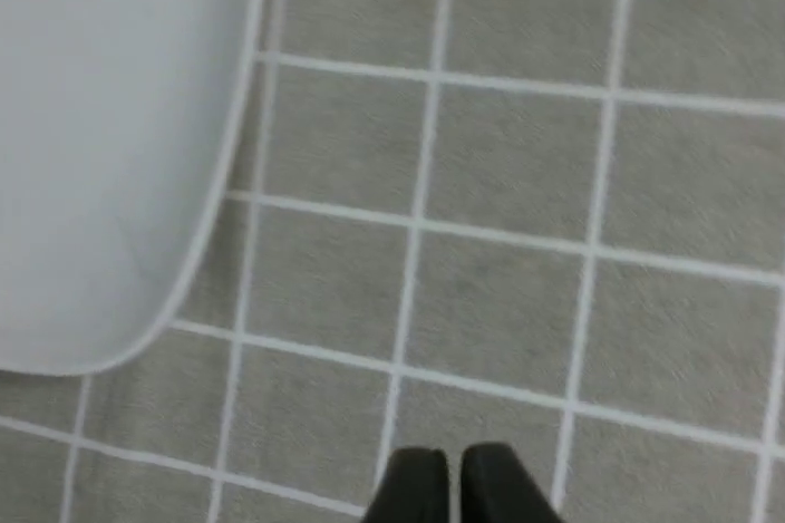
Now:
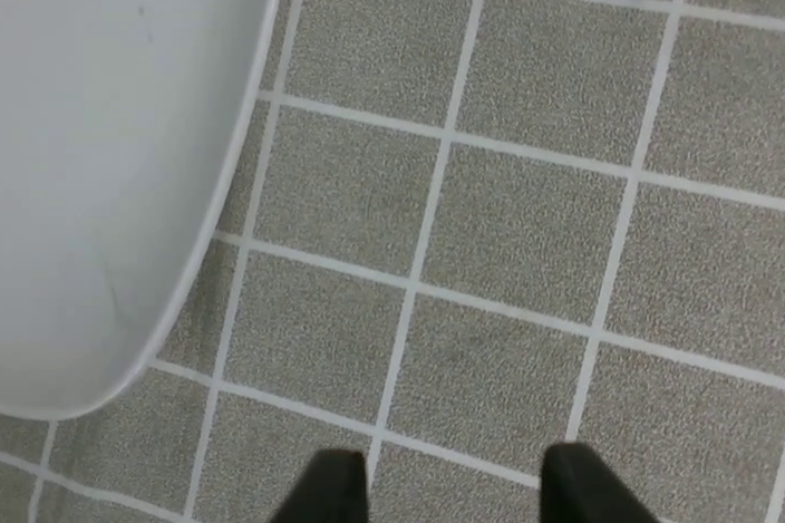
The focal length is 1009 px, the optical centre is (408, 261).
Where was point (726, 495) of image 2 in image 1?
[728, 393]
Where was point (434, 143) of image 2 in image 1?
[423, 85]
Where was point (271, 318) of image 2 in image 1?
[282, 268]
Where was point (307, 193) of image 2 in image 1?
[306, 147]
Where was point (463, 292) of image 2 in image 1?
[461, 224]
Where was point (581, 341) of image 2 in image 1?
[579, 259]
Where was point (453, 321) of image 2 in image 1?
[458, 253]
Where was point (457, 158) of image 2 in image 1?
[446, 98]
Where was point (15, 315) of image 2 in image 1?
[36, 291]
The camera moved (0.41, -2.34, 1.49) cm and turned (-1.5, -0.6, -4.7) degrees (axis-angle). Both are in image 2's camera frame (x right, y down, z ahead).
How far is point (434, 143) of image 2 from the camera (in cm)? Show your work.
In image 1: (423, 85)
Lens distortion: small
Without the rotation = (423, 85) rotated by (1.5, 0.6, 4.7) degrees = (449, 60)
Disparity in y = 60 − 143 = -83 px
Pixels from centre = 60 − 261 = -201 px
Depth = (focal length × move down − pixels from centre × move ahead) ÷ disparity = (1009 × (-2.34) − (-201) × 1.49) ÷ (-83) = (-2361.06 − (-299.49)) ÷ (-83) = -2061.57 ÷ (-83) = 24.8 cm
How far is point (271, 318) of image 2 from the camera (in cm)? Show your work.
In image 1: (282, 268)
Lens distortion: small
Without the rotation = (282, 268) rotated by (1.5, 0.6, 4.7) degrees = (294, 232)
Disparity in y = 232 − 318 = -86 px
Pixels from centre = 232 − 261 = -29 px
Depth = (focal length × move down − pixels from centre × move ahead) ÷ disparity = (1009 × (-2.34) − (-29) × 1.49) ÷ (-86) = (-2361.06 − (-43.21)) ÷ (-86) = -2317.85 ÷ (-86) = 27.0 cm
